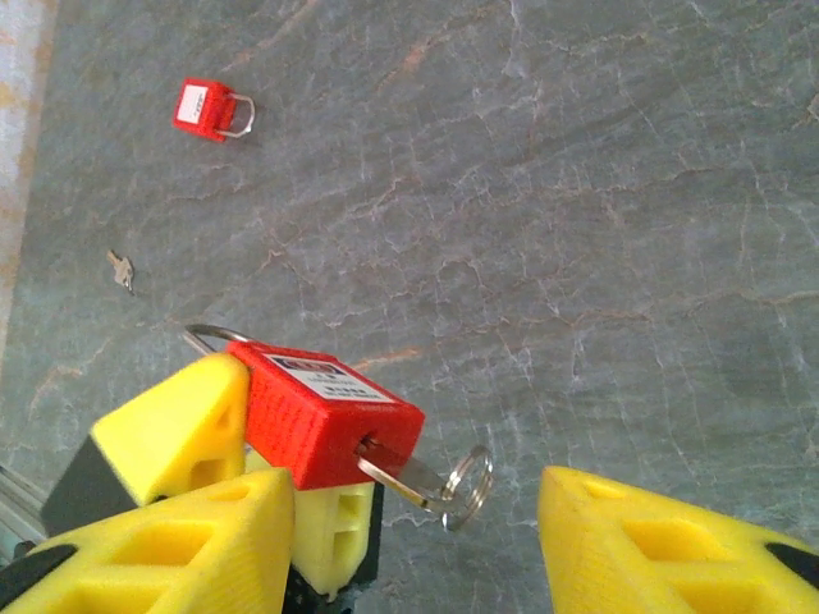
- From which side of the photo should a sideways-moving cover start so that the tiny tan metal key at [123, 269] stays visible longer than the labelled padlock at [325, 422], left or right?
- right
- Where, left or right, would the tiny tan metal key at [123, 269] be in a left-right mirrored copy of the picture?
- right
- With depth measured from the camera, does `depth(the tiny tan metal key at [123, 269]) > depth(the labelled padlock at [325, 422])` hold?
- yes
